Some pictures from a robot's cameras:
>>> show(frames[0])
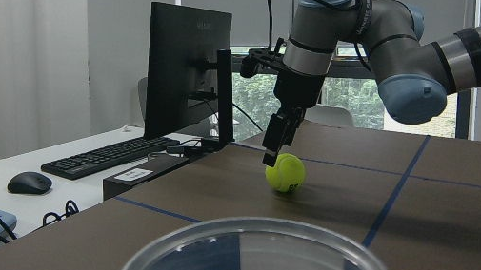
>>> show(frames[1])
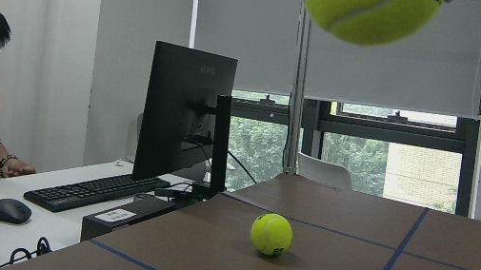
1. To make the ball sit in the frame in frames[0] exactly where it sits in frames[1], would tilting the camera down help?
no
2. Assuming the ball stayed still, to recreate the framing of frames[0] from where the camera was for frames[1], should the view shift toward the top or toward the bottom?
toward the bottom
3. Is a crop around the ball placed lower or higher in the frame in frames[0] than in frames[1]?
higher
